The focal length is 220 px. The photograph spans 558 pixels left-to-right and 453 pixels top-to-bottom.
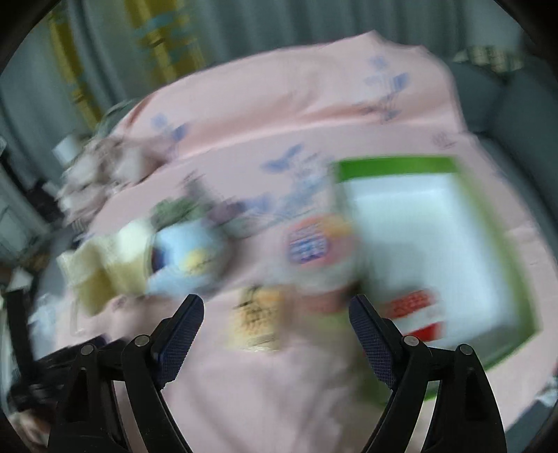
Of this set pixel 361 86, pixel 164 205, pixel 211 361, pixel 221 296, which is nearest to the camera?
pixel 211 361

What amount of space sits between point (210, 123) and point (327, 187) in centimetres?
35.8

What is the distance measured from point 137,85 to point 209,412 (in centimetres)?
115.3

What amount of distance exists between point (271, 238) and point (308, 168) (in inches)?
6.20

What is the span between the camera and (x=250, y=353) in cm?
21.2

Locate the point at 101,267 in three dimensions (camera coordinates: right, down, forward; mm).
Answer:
(-261, 43, 238)

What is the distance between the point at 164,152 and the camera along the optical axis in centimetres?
52.1

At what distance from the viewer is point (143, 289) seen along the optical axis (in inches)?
8.98

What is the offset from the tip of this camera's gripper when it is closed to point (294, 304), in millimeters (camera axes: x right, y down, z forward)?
(19, 40, 111)

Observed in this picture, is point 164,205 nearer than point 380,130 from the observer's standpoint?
Yes

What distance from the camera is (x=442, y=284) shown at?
0.211 meters

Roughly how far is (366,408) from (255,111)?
0.600m

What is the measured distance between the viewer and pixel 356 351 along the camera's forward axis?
7.62 inches

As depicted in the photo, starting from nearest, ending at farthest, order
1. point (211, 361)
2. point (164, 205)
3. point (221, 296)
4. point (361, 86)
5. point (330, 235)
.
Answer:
1. point (330, 235)
2. point (211, 361)
3. point (221, 296)
4. point (164, 205)
5. point (361, 86)

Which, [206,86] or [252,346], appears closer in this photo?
[252,346]

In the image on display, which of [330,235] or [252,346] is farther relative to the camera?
[252,346]

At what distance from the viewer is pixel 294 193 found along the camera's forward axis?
0.342 metres

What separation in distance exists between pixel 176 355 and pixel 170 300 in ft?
0.735

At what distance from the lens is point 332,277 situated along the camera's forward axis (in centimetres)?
15.1

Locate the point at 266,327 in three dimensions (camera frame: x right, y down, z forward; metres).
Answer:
(-0.011, 0.091, 0.205)

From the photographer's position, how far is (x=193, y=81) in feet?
1.380

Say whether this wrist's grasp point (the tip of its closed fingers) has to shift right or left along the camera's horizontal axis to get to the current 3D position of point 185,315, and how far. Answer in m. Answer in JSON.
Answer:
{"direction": "left", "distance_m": 0.043}

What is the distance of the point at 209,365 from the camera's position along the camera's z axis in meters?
0.208

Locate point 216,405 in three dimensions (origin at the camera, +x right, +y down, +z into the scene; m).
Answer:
(-0.068, 0.184, 0.177)

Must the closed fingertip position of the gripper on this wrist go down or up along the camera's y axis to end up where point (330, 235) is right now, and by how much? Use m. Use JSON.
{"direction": "up", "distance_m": 0.039}

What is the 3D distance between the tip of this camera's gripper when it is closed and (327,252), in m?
0.047

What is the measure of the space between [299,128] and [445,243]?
41.6cm
